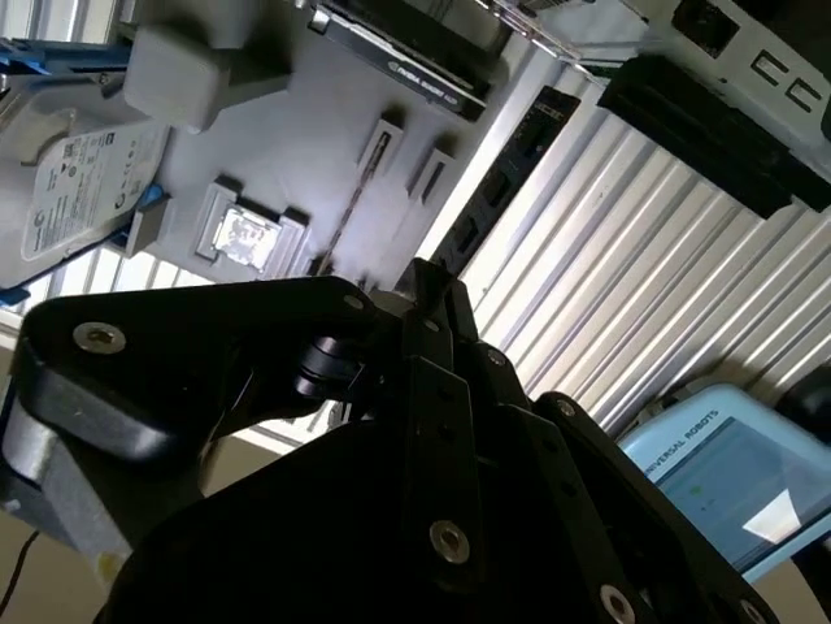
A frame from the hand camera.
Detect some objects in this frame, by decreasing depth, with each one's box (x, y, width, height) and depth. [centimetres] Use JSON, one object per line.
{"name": "black plastic part", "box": [776, 365, 55, 80], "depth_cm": 42.5}
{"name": "light blue tablet", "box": [621, 385, 210, 197], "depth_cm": 42.1}
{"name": "silver metal chip", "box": [213, 205, 67, 67], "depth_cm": 33.3}
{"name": "black plastic part", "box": [321, 0, 183, 121], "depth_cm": 23.4}
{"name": "black plastic part", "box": [599, 56, 232, 162], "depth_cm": 17.7}
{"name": "black plastic part", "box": [432, 87, 148, 189], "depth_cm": 13.6}

